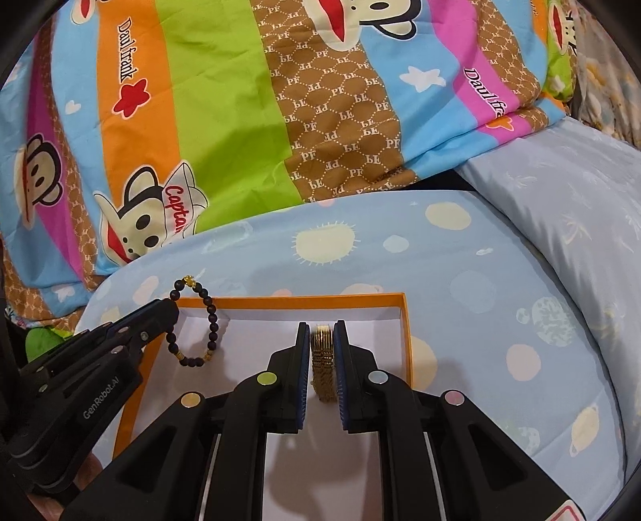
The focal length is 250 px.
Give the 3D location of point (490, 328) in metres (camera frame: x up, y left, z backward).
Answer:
(-0.043, -0.126, -0.152)

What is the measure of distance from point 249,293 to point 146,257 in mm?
214

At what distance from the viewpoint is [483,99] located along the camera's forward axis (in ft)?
0.835

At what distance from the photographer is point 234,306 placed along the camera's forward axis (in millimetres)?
194

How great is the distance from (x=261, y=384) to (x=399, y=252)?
0.185 m

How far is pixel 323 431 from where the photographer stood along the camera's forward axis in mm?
134

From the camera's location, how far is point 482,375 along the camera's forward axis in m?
0.132

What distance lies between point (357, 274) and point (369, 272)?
0.011 meters

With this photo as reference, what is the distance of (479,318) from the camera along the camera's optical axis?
15.9 centimetres

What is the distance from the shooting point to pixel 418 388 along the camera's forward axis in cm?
14.1

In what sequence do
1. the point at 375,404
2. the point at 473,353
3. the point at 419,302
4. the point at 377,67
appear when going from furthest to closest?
the point at 377,67, the point at 419,302, the point at 473,353, the point at 375,404

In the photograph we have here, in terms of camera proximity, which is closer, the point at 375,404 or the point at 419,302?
the point at 375,404

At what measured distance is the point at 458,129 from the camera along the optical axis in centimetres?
25.8

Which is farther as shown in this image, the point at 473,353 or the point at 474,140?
the point at 474,140

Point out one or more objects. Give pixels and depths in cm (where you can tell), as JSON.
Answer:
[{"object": "bracelet", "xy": [200, 325]}, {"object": "gold watch", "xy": [323, 365], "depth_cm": 11.6}]

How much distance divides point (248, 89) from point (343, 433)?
0.373 metres

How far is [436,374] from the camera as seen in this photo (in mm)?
143

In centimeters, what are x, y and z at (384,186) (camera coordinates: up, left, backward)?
(10.1, -7.5, -28.1)
